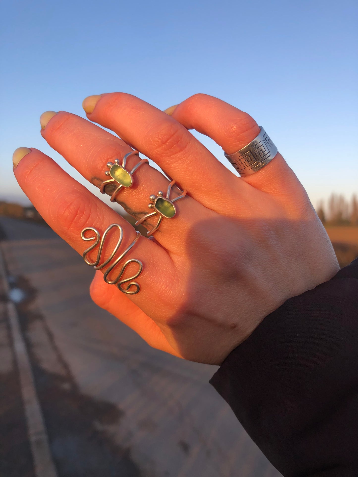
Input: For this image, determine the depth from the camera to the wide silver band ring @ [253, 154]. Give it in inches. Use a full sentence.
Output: Looking through the camera, the wide silver band ring @ [253, 154] is about 4.9 inches away.
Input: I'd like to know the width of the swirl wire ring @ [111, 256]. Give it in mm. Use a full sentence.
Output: Side to side, the width of the swirl wire ring @ [111, 256] is about 20 millimeters.
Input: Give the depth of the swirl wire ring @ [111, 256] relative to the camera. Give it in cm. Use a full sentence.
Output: The swirl wire ring @ [111, 256] sits 11.7 centimeters from the camera.
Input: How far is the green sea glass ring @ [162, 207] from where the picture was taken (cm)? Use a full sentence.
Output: In this image, the depth of the green sea glass ring @ [162, 207] is roughly 11.7 centimeters.
